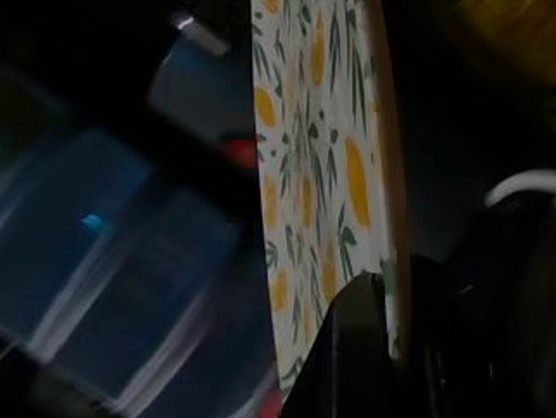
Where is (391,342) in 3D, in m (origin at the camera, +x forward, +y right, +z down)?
(0.082, 0.013, 0.016)

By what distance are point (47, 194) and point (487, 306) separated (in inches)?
14.61

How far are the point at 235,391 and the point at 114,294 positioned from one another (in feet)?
0.468

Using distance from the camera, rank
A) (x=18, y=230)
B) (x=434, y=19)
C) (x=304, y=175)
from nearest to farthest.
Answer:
(x=304, y=175)
(x=434, y=19)
(x=18, y=230)

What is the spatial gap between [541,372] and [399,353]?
0.322m

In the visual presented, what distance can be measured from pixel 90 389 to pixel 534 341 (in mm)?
419

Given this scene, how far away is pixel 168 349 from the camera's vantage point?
2.110 feet

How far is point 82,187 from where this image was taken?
0.610 metres

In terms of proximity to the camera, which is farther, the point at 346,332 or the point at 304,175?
the point at 304,175

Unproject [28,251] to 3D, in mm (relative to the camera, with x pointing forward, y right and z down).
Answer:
(601, -205, 34)

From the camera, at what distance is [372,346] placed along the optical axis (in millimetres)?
80

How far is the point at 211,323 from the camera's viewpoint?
646mm

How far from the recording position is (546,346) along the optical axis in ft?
1.239

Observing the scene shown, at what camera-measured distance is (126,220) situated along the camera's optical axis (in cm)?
62.2

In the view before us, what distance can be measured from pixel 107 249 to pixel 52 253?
1.74 inches

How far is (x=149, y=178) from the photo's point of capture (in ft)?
2.103

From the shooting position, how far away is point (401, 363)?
7.9 cm

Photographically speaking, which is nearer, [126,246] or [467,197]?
[467,197]

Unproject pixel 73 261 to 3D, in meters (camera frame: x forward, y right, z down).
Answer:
(0.610, -0.172, 0.044)

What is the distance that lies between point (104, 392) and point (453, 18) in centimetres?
44.8

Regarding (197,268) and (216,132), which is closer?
(216,132)

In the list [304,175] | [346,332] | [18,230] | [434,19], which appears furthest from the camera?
[18,230]

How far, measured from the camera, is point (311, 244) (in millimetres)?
169
